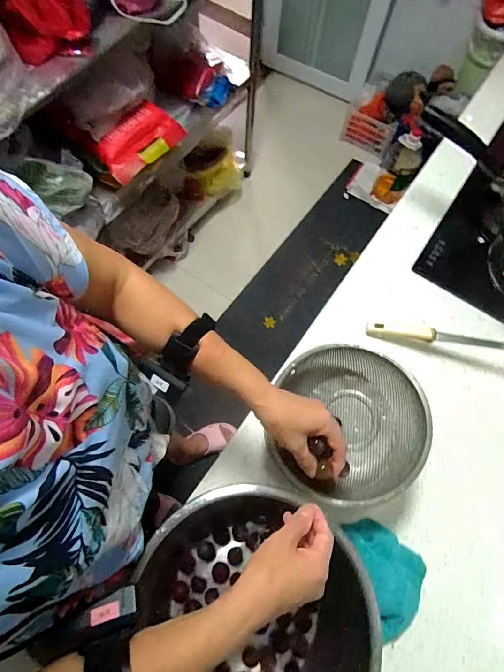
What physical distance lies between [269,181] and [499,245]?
1363 millimetres

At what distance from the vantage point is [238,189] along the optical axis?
6.019 feet

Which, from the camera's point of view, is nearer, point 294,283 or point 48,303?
point 48,303

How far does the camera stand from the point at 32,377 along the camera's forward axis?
0.897 ft

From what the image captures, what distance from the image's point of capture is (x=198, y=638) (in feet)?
1.040

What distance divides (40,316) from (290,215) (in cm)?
176.7

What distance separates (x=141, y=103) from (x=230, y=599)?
1207mm

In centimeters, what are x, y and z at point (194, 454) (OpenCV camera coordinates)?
(-19.6, 40.5, 126.9)

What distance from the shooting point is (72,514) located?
0.308m

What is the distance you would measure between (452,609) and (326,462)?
31.2 centimetres

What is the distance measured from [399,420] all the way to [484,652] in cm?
33.3

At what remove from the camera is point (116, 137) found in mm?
1049

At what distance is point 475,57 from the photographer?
5.630ft

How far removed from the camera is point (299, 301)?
1.744m

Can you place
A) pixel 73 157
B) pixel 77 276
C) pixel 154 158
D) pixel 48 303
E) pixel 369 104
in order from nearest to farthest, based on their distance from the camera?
pixel 48 303 < pixel 77 276 < pixel 73 157 < pixel 154 158 < pixel 369 104

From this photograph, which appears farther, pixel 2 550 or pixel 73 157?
pixel 73 157

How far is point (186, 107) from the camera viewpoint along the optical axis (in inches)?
51.49

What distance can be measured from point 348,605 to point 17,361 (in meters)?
0.528

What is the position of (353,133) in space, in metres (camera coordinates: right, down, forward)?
(0.543, -1.085, 2.001)

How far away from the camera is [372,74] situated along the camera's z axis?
2145 mm

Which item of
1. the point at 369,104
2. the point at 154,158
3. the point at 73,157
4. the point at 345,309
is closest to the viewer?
the point at 345,309

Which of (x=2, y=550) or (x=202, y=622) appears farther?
(x=202, y=622)

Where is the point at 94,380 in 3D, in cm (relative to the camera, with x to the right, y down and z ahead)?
(-14.3, 4.1, 33.8)
